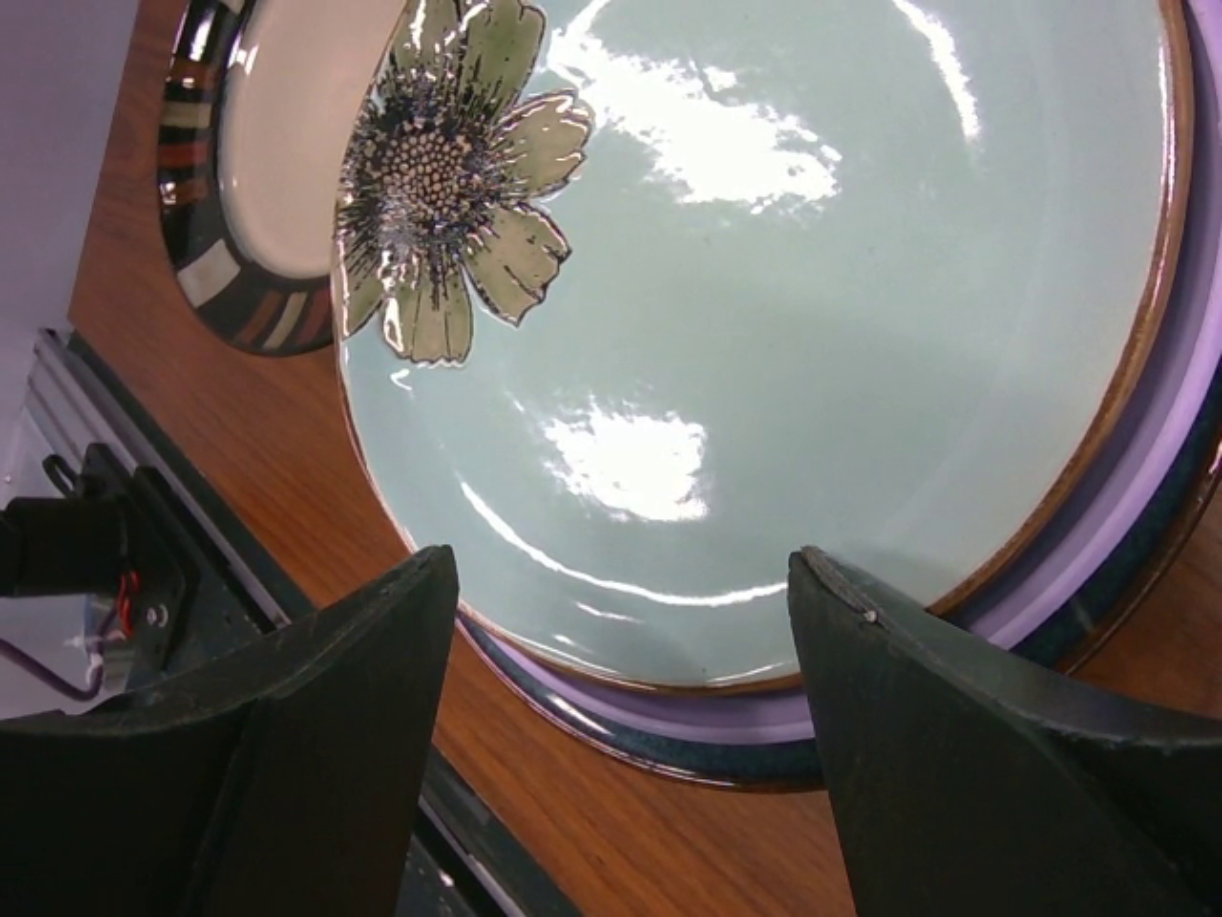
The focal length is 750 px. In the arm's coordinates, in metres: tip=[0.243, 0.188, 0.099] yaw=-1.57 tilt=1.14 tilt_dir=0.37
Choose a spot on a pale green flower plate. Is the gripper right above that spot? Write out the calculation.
Pale green flower plate: at (715, 285)
Going straight down, the gripper lands at: (681, 562)
Gap right in the image ~ 0.010 m
Gap up in the image ~ 0.060 m
Image right, in the arm's axes = (cos(yaw), sin(yaw)) = (cos(-1.57), sin(-1.57)) = (0.001, -1.000)
Image up, in the arm's axes = (-sin(yaw), cos(yaw)) = (1.000, 0.001)
Move = gap right * image right + gap up * image up = 0.010 * (0.001, -1.000) + 0.060 * (1.000, 0.001) = (0.060, -0.010) m
Goal = tip + move = (0.243, 0.188) + (0.060, -0.010) = (0.303, 0.178) m
Distance to move = sqrt(0.060**2 + (-0.010)**2) = 0.061 m
Lined up (within 0.02 m)? 0.061 >= 0.02, so no
